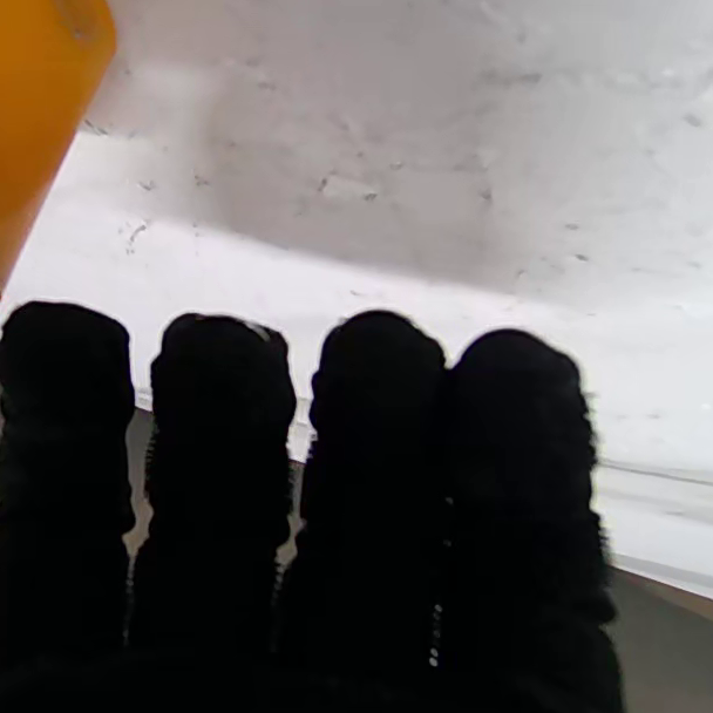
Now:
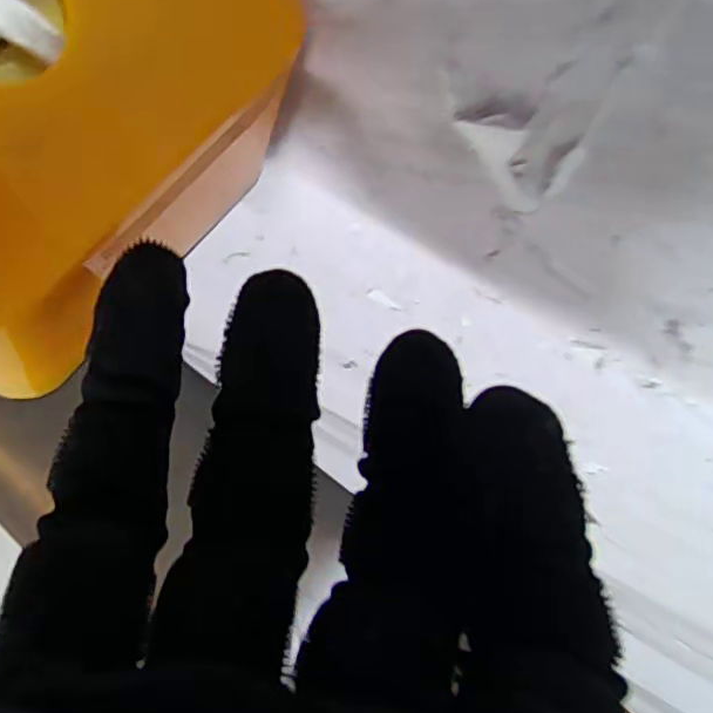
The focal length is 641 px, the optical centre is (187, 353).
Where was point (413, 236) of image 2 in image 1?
[351, 30]
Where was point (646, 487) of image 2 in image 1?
out of view
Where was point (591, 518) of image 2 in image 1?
out of view
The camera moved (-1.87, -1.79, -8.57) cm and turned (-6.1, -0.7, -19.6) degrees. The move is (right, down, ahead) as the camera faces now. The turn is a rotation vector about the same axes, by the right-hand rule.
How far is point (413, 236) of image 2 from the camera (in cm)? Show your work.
Match in image 1: (351, 30)
Lens distortion: small
Corrected for the turn = (351, 30) rotated by (6.1, 0.7, 19.6) degrees = (486, 21)
Disparity in y = 21 − 236 = -215 px
Pixels from centre = 21 − 353 = -332 px
Depth = (focal length × move down − pixels from centre × move ahead) / disparity = (641 × (-1.79) − (-332) × (-8.57)) / (-215) = (-1147.39 − 2845.24) / (-215) = -3992.63 / (-215) = 18.6 cm
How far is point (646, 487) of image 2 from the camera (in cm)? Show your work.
Match in image 1: out of view, so can't triangulate
Estimated depth ≈ 20.2 cm
